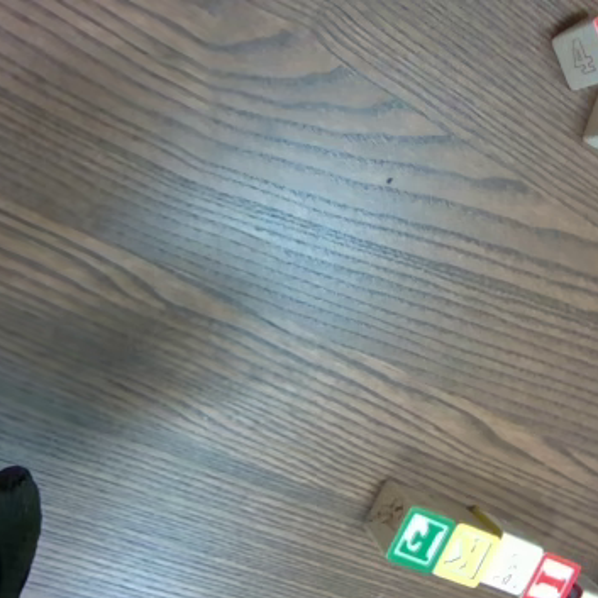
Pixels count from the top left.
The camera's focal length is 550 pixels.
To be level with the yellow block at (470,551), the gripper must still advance 12.7 cm.
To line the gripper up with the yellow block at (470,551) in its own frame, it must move 16.4 cm down.
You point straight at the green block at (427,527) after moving 5.4 cm to the right and 14.6 cm down.
